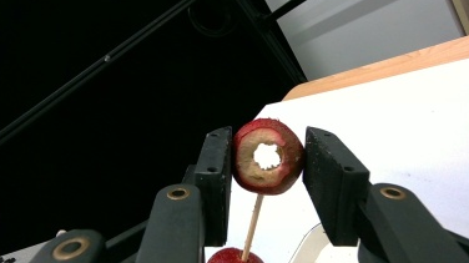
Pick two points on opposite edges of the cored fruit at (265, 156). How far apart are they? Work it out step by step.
Physical size ≈ 2.3 cm
Opposite edges: (233, 156), (303, 156)
Size in the image = 303 - 233 = 70 px
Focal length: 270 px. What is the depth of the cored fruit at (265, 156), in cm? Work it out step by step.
Distance = focal length × physical size / size in the image = 270 × 2.3 / 70 = 8.9 cm
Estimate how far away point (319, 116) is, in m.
0.430
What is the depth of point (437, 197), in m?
0.206
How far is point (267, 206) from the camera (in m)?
0.338
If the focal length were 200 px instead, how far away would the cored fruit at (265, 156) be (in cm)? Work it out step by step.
Distance = focal length × physical size / size in the image = 200 × 2.3 / 70 = 6.6 cm
